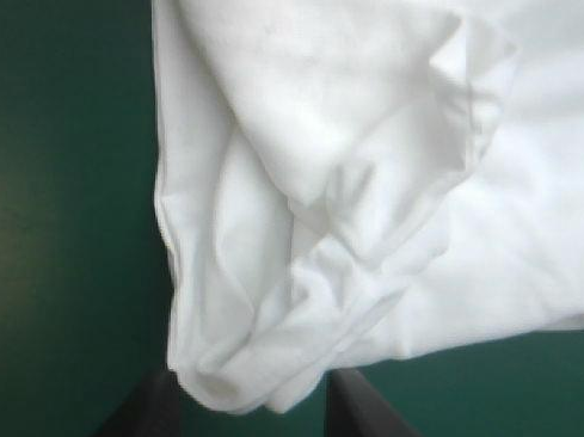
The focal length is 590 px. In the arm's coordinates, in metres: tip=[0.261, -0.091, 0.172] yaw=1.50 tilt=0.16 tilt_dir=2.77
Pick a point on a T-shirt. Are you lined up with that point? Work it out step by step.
T-shirt: pixel (351, 190)
Going straight down, the gripper lands at: (241, 291)
Gap right in the image ≈ 0.029 m
Gap up in the image ≈ 0.039 m
Image right, in the arm's axes = (cos(yaw), sin(yaw)) = (cos(1.50), sin(1.50)) = (0.071, 0.997)
Image up, in the arm's axes = (-sin(yaw), cos(yaw)) = (-0.997, 0.071)
Move = gap right × image right + gap up × image up = 0.029 × (0.071, 0.997) + 0.039 × (-0.997, 0.071) = (-0.037, 0.032) m
Goal = tip + move = (0.261, -0.091) + (-0.037, 0.032) = (0.224, -0.059) m
Length of the move = √((-0.037)² + 0.032²) = 0.049 m
Lined up (within 0.02 m)? 0.049 ≥ 0.02, so no
